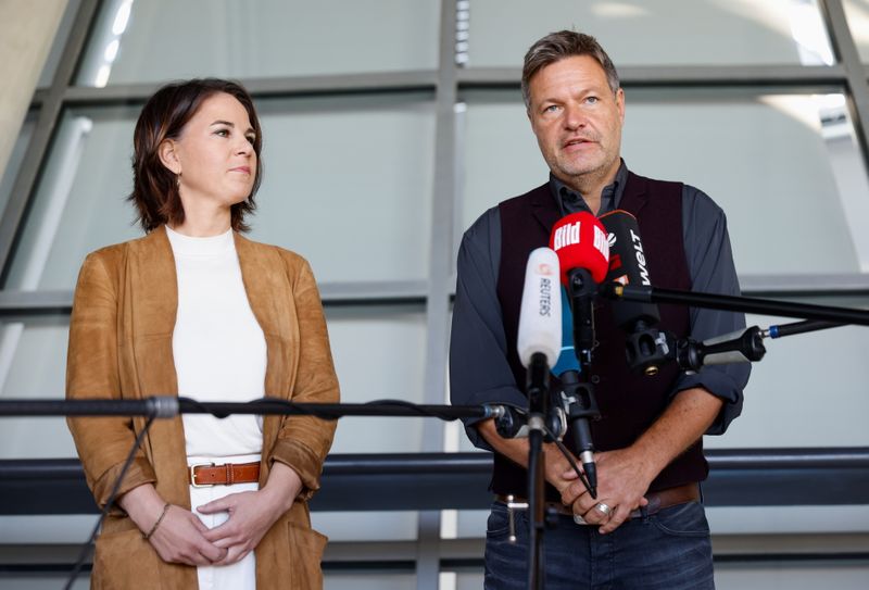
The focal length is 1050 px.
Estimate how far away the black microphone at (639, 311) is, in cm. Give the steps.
Opposite edges: (611, 211), (653, 375)
True size parallel to the image plane ≈ 25.1 cm
Apparent size = √((653 − 611)² + (375 − 211)²) = 169 px
Depth = focal length × true size / apparent size = 1050 × 25.1 / 169 = 155.9 cm
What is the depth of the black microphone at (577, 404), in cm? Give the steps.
Opposite edges: (561, 302), (596, 482)
True size parallel to the image plane ≈ 26.8 cm
Apparent size = √((596 − 561)² + (482 − 302)²) = 183 px
Depth = focal length × true size / apparent size = 1050 × 26.8 / 183 = 153.8 cm
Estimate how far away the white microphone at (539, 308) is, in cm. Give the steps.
Opposite edges: (552, 249), (548, 367)
True size parallel to the image plane ≈ 15.6 cm
Apparent size = √((552 − 548)² + (367 − 249)²) = 118 px
Depth = focal length × true size / apparent size = 1050 × 15.6 / 118 = 138.8 cm
